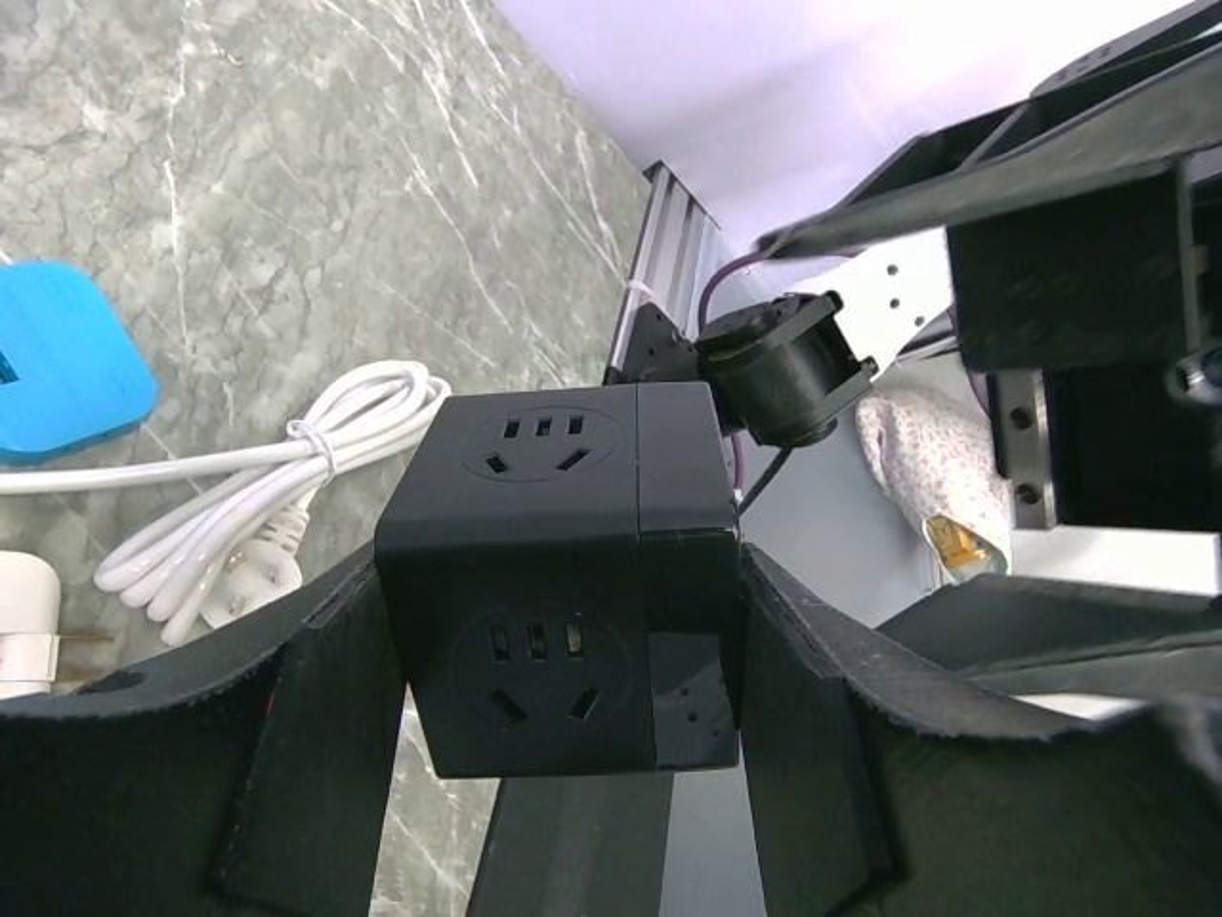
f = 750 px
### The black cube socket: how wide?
57 millimetres

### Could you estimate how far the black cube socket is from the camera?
117 millimetres

